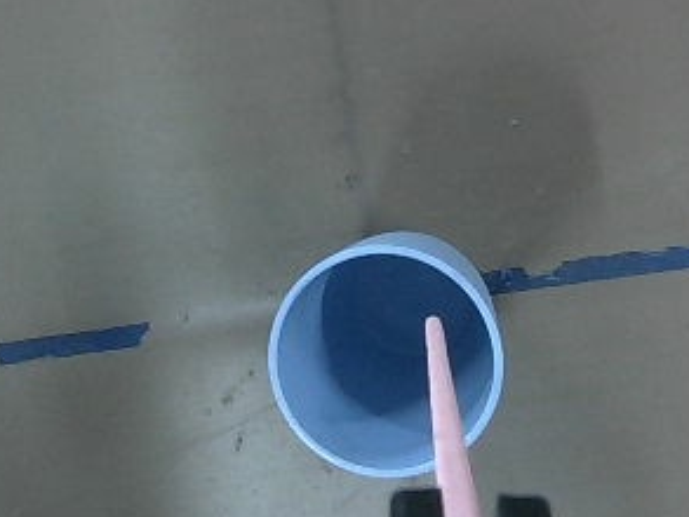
What depth would a depth sensor at the camera report for point column 582, row 24? Use a full sentence. Answer: From where the picture was taken, point column 582, row 24 is about 0.435 meters away.
Looking at this photo, what's the depth of point column 149, row 95? Use a full sentence. Answer: Point column 149, row 95 is at a depth of 0.473 meters.
Along the viewing direction, how far away is point column 158, row 31? Use a full sentence. Answer: In camera coordinates, point column 158, row 31 has a depth of 0.467 meters.
Give the 3D distance separating point column 27, row 339 and point column 337, row 290. Use a full sentence. Answer: A straight line from point column 27, row 339 to point column 337, row 290 would be 0.151 meters long.
Need depth of point column 337, row 290 from the camera. Use a full sentence. Answer: From the viewpoint of this photo, point column 337, row 290 is 0.451 meters away.
For this image, determine the depth of point column 464, row 212. Use a full sentence. Answer: The estimated depth of point column 464, row 212 from the camera is 0.457 meters.
